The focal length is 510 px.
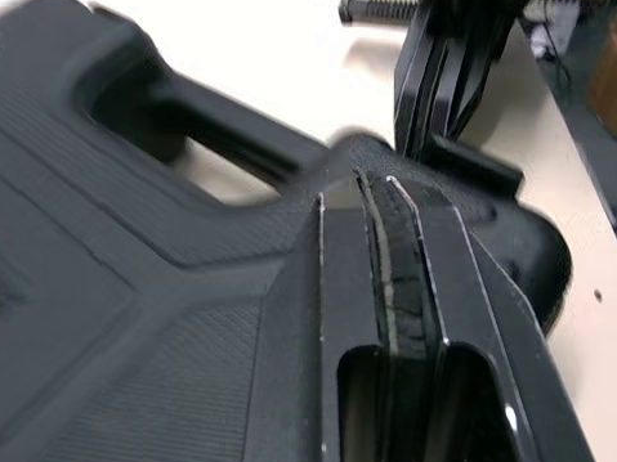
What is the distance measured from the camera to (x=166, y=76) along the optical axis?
202mm

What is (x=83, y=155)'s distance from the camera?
162mm

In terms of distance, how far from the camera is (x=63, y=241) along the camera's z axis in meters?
0.147

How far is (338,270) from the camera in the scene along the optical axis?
0.064 m

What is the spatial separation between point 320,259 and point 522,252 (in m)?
0.070

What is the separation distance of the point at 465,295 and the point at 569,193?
166 mm

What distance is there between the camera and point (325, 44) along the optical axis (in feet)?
0.973

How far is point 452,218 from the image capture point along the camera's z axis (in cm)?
7.0

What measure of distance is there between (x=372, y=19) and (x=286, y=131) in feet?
0.471

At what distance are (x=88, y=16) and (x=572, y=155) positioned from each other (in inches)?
8.10

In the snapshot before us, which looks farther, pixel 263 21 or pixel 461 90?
pixel 263 21

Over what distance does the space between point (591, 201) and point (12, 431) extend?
0.672 ft

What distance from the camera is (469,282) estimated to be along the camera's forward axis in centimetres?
6.2

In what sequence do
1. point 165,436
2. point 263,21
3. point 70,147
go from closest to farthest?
point 165,436
point 70,147
point 263,21

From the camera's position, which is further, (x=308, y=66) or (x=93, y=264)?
(x=308, y=66)

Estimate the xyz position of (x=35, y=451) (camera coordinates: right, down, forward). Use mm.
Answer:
(-61, 50, 118)

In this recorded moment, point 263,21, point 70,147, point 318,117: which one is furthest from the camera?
point 263,21

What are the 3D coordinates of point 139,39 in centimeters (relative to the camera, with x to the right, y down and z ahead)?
(-6.2, -7.1, 19.2)

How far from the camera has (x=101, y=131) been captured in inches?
6.66

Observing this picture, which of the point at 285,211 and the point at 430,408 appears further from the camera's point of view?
the point at 285,211

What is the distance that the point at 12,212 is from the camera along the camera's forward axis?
0.509ft

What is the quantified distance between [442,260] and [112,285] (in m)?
0.098

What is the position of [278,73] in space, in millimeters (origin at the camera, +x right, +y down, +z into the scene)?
(-16, -88, 284)
